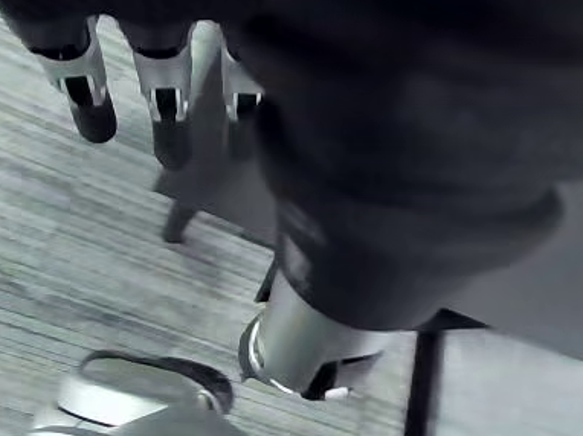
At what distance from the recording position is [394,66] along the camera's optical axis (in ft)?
0.223

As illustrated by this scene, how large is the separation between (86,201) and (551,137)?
1.868ft

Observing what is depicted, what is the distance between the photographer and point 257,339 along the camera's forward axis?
0.576ft

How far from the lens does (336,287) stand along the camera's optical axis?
119 mm

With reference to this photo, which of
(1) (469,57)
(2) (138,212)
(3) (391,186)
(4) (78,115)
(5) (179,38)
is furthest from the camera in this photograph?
(2) (138,212)

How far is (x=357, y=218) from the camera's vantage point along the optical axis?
0.315 ft

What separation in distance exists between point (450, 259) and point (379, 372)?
66.8 cm

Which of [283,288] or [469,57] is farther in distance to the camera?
[283,288]

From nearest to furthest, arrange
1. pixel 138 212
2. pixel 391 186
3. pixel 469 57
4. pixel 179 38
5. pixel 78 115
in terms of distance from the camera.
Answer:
pixel 469 57, pixel 391 186, pixel 179 38, pixel 78 115, pixel 138 212

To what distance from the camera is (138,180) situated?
1.952 feet

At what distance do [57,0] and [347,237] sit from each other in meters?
0.071

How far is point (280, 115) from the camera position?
0.281 feet

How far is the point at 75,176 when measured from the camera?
22.03 inches

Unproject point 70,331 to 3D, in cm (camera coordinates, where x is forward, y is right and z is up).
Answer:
(52.5, -26.4, -13.7)

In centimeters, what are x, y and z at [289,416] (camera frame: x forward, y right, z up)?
(64.3, -0.5, -27.5)

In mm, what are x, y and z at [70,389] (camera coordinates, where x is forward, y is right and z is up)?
(265, -133, -104)

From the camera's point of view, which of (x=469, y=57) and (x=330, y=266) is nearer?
(x=469, y=57)

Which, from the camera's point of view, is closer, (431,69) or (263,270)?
(431,69)

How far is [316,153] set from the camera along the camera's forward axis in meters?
0.087

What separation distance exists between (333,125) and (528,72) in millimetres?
28

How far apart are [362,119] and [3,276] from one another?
558mm

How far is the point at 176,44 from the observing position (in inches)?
5.22

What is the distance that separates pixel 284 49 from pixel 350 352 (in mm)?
105
